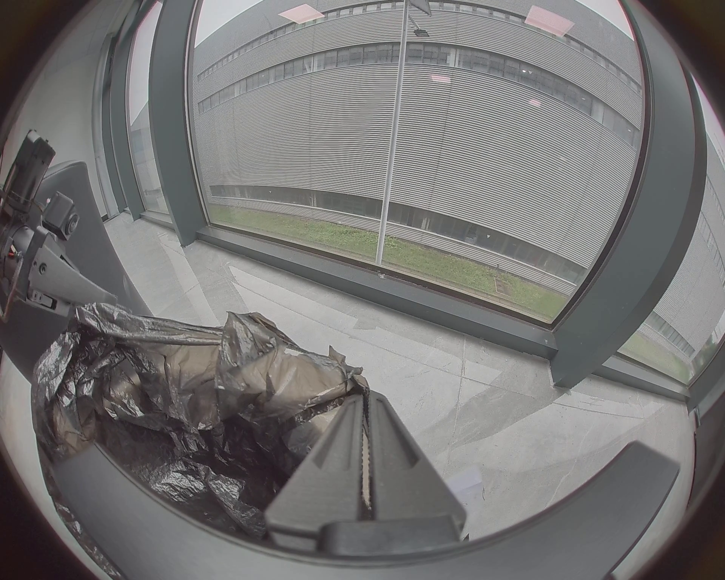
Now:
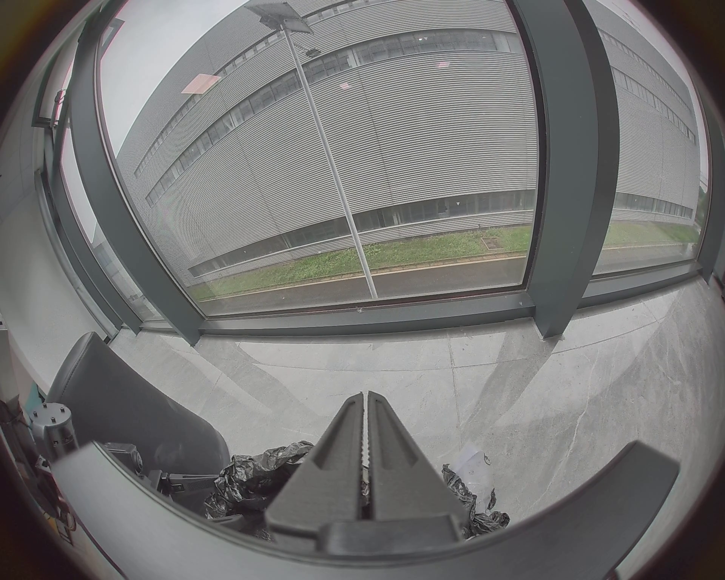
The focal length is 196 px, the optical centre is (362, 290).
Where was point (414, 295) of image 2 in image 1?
[445, 285]
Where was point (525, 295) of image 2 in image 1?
[551, 336]
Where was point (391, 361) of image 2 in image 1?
[397, 343]
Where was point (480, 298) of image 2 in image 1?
[509, 318]
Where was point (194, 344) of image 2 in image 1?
[184, 246]
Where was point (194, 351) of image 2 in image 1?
[182, 252]
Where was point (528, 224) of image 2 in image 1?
[585, 266]
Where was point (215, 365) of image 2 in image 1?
[196, 272]
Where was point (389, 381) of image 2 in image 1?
[388, 363]
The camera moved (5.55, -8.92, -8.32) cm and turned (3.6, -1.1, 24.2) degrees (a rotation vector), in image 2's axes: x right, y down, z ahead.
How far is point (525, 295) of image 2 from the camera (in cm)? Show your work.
Same point in image 1: (551, 336)
Lens distortion: too large to triangulate
Depth by eye ≈ 46.3 cm
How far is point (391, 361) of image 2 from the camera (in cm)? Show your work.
Same point in image 1: (397, 343)
Lens distortion: small
Without the rotation = (397, 343) rotated by (-3.6, 1.1, -24.2) degrees = (423, 336)
Parallax in x = 423 − 391 = 32 px
Pixels from centre = 423 − 362 = 61 px
Depth = (focal length × move right − pixels from centre × move ahead) ÷ parallax = (196 × 5.55 − 61 × (-8.32)) ÷ 32 = (1087.8 − (-507.52)) ÷ 32 = 1595.32 ÷ 32 = 49.9 cm
